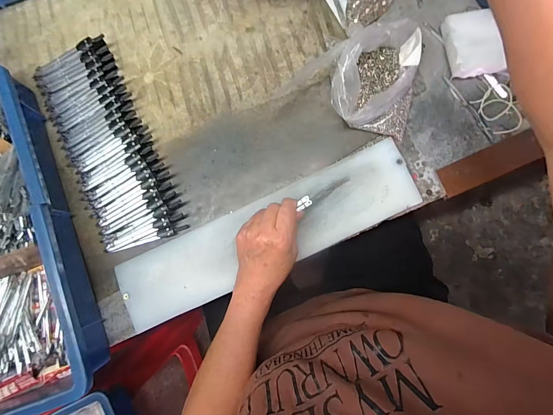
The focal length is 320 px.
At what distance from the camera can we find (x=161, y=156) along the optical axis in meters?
0.429

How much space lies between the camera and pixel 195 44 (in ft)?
1.480

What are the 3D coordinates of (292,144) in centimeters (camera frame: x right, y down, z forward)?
(2.1, -8.4, 42.5)

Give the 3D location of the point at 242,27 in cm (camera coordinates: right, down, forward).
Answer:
(-4.8, -25.4, 44.6)

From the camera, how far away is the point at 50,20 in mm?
464

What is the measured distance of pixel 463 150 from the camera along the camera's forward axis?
0.406 meters

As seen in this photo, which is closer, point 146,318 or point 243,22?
point 146,318

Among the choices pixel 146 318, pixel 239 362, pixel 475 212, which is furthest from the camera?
pixel 475 212

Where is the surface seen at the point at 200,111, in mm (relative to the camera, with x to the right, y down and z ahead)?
(-106, -134, 442)

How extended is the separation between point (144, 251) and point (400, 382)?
1.085 feet

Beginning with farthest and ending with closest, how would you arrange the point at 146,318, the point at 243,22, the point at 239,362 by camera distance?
1. the point at 243,22
2. the point at 146,318
3. the point at 239,362

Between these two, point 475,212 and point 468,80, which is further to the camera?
point 475,212

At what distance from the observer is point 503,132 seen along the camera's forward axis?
1.317ft

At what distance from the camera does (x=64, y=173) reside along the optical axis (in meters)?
0.439

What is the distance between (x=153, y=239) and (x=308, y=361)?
0.817 ft

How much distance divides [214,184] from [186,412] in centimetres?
27.0

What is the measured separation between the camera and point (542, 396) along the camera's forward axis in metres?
0.172

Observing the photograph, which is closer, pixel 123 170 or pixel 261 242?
pixel 261 242

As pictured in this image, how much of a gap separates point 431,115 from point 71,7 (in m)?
0.536

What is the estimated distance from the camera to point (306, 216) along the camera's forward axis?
1.335ft

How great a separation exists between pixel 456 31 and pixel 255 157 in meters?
0.302

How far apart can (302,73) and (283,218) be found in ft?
0.709

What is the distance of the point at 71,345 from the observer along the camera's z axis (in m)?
0.337
